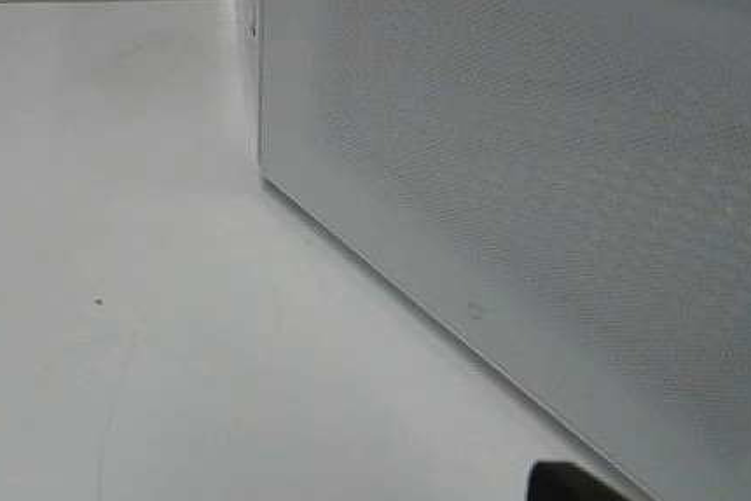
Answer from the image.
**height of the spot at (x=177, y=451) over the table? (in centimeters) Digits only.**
0.0

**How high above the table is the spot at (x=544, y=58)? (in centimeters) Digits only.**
18.7

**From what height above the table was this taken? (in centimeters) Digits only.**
36.1

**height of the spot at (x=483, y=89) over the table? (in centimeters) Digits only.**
16.1

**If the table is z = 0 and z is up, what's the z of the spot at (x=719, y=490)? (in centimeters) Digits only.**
6.4

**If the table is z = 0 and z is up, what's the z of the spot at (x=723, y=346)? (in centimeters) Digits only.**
12.6

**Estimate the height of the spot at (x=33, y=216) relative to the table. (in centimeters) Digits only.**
0.0

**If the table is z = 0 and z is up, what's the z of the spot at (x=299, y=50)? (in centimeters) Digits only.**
12.0

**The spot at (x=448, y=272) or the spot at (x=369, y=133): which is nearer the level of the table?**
spot at (x=448, y=272)

